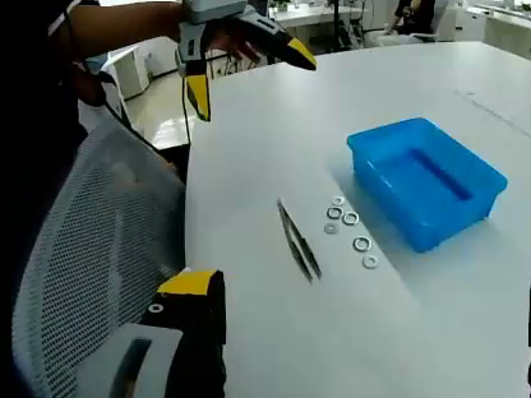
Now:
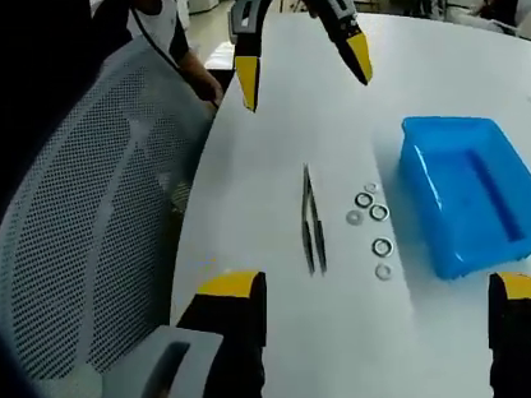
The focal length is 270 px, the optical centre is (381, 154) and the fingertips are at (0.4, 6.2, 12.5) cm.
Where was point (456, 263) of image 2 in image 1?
[424, 232]
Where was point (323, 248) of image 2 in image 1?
[313, 258]
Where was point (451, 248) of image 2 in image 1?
[417, 224]
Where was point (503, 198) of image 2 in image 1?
[452, 177]
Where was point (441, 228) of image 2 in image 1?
[404, 213]
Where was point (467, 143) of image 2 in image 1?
[408, 143]
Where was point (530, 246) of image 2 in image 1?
[485, 204]
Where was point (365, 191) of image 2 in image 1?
[333, 206]
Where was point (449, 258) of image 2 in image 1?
[419, 233]
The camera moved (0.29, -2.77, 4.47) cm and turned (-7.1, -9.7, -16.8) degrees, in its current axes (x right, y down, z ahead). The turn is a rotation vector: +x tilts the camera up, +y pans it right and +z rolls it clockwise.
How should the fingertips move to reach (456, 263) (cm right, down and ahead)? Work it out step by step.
Match in image 1: (424, 232)
Lens distortion: too large to triangulate
Depth by eye: about 18.0 cm
Right of the camera: about 5.4 cm
Down from the camera: about 7.9 cm
Offset = (right, down, depth) - fingertips = (5.4, 7.9, 18.0) - (0.4, 6.2, 12.5) = (5.0, 1.7, 5.5) cm
Between the fingers? no
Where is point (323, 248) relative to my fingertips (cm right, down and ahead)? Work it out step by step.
Match in image 1: (313, 258)
Lens distortion: small
Without the rotation = (313, 258) rotated by (7.1, 9.7, 16.8) degrees = (341, 203)
Parallax in y = 203 - 248 = -45 px
Pixels from centre = 203 - 154 = 49 px
Depth = (focal length * move down - pixels from centre * move ahead) / parallax = (270 * (-2.77) - 49 * 4.47) / (-45) = (-747.9 - 219.03) / (-45) = -966.93 / (-45) = 21.5 cm
Right of the camera: about -4.9 cm
Down from the camera: about 8.0 cm
Offset = (right, down, depth) - fingertips = (-4.9, 8.0, 21.5) - (0.4, 6.2, 12.5) = (-5.3, 1.8, 9.0) cm
Between the fingers? no
